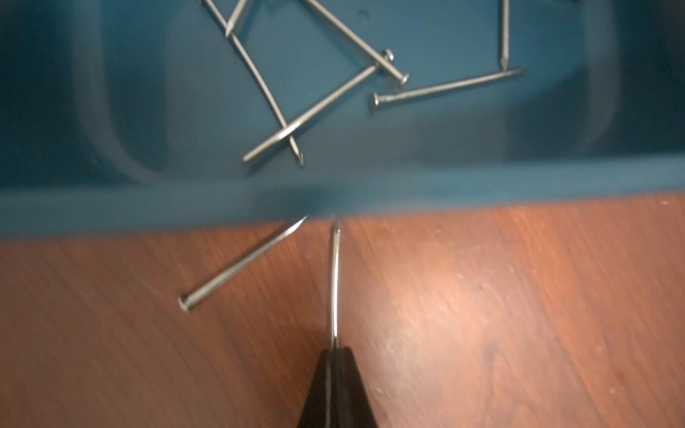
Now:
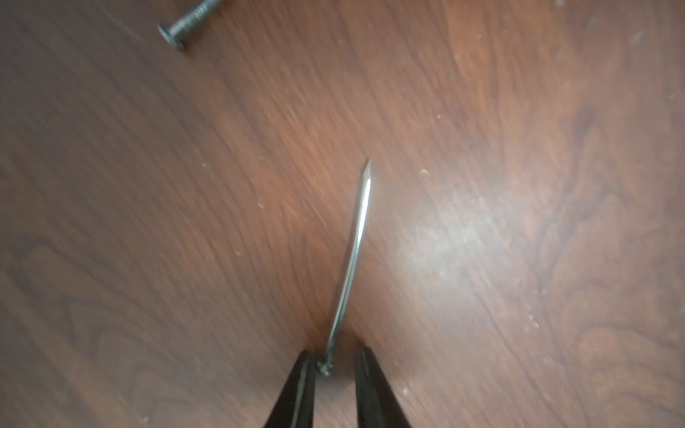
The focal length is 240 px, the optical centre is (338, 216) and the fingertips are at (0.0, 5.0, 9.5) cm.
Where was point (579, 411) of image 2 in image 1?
out of view
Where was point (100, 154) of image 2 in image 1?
[100, 382]
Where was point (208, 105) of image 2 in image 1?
[206, 342]
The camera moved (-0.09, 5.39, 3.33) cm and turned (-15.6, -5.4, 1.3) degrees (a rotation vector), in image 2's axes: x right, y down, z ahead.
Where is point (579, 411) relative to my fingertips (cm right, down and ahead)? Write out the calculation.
In image 1: out of view, so can't triangulate
Depth by eye ≈ 10.6 cm
Right of the camera ≈ 10.7 cm
Down from the camera ≈ 8.1 cm
Offset = (right, down, depth) - fingertips = (10.7, 8.1, 10.6) - (0.0, 5.0, 9.5) = (10.7, 3.1, 1.1) cm
If I closed now, would that point be between the fingertips? no
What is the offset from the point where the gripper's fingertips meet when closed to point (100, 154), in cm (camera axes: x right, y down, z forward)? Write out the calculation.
In image 1: (100, 382)
Lens distortion: small, but non-square pixels can throw off triangulation
Depth by eye ≈ 8.1 cm
Right of the camera = (x - centre x) · depth / focal length = (100 - 338) · 8.1 / 240 = -8.0 cm
Down from the camera = (y - centre y) · depth / focal length = (154 - 216) · 8.1 / 240 = -2.1 cm
Offset = (right, down, depth) - fingertips = (-8.0, -2.1, 8.1) - (0.0, 5.0, 9.5) = (-8.0, -7.1, -1.4) cm
If I closed now, would that point be between the fingertips? no
